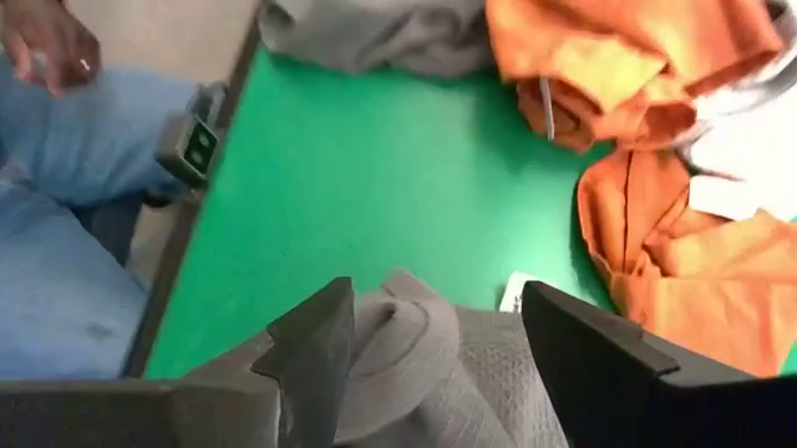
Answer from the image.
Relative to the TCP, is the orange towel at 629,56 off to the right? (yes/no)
Yes.
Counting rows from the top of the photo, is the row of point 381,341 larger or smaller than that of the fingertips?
Larger.
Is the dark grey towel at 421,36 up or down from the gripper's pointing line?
up
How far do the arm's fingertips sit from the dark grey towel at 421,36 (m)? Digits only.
0.353
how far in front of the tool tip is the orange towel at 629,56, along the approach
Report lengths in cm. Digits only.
23.8
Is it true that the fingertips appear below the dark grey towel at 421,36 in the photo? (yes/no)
Yes.
